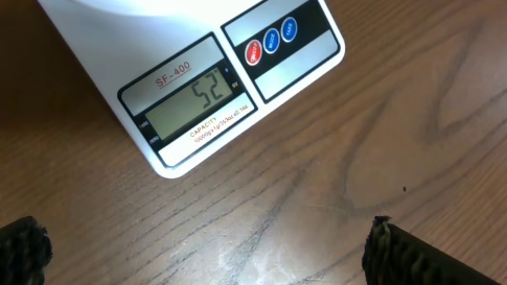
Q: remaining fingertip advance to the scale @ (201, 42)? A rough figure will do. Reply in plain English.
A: The approach-axis offset between the TCP and the scale @ (201, 42) is 0.13 meters.
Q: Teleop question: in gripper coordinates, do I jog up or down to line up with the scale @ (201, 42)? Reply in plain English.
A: In the end effector's frame, the vertical direction toward the scale @ (201, 42) is up.
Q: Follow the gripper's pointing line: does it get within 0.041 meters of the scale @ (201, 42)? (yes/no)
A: yes
